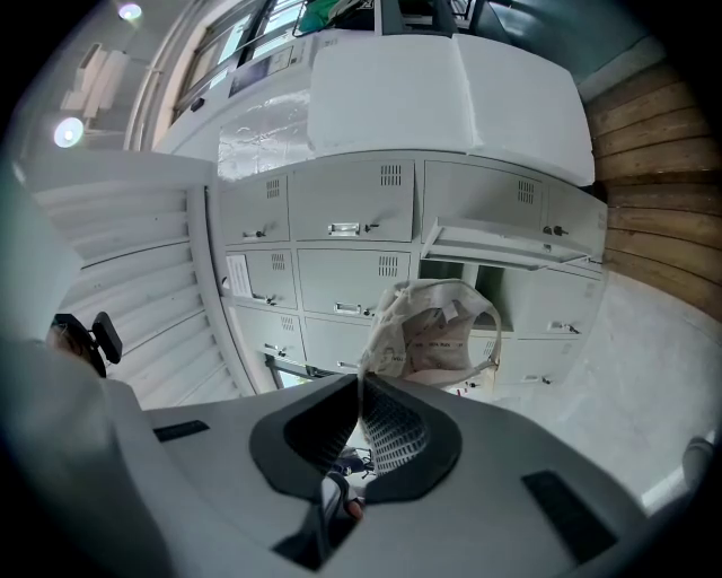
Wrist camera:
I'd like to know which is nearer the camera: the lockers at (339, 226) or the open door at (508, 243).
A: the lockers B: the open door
B
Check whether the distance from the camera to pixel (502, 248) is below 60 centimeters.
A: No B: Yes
B
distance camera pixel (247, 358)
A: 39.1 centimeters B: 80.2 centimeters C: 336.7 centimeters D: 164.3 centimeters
D
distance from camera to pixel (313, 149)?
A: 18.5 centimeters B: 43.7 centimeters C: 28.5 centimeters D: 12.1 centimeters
B
